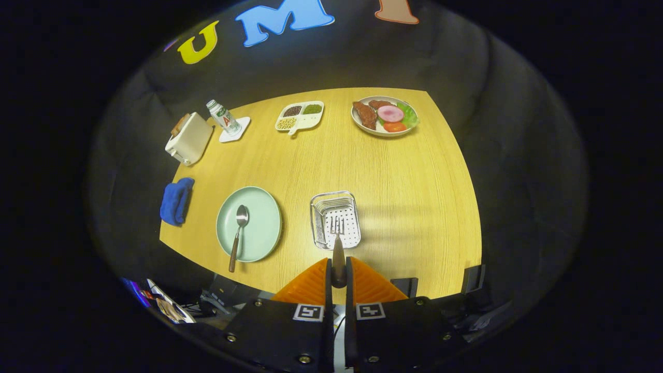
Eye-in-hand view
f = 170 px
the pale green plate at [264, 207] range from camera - 15 inches
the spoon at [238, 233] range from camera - 14 inches
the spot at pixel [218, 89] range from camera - 19 inches
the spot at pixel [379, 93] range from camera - 20 inches
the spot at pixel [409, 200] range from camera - 13 inches
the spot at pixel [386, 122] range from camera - 16 inches
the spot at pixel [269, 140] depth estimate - 19 inches
